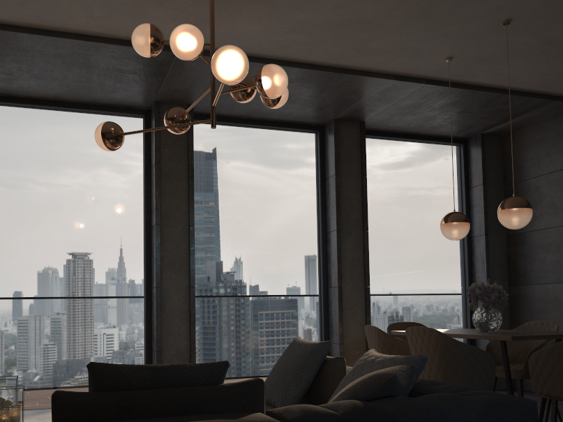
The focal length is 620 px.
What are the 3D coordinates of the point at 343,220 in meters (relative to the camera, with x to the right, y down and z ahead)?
(0.66, 0.11, 6.63)

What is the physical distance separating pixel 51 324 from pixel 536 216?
5.25 m

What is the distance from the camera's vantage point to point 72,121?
6.06m

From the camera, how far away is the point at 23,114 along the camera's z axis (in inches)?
233

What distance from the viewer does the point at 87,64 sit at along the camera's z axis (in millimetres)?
5182

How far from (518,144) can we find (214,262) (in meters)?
3.79

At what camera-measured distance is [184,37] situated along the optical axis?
133 inches

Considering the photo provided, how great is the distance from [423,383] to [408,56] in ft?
10.6

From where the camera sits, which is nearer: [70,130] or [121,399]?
[121,399]

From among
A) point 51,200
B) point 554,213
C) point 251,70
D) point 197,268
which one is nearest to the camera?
point 251,70

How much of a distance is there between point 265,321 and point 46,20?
349 centimetres

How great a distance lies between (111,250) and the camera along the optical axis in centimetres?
598

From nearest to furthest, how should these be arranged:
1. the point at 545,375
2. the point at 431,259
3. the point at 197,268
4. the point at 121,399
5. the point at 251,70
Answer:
1. the point at 121,399
2. the point at 545,375
3. the point at 251,70
4. the point at 197,268
5. the point at 431,259

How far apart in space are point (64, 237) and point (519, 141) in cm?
513

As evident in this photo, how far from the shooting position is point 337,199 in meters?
6.61

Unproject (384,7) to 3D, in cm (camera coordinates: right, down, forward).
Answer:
(72, -141, 447)

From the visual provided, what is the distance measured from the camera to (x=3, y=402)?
3.40 metres

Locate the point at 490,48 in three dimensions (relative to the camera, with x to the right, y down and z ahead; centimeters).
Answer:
(170, -131, 519)

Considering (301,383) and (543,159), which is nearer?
(301,383)

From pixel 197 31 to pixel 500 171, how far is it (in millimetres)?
5111

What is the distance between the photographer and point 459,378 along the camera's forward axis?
3.89m

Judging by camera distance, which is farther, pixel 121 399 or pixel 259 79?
pixel 259 79

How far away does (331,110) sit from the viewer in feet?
21.3
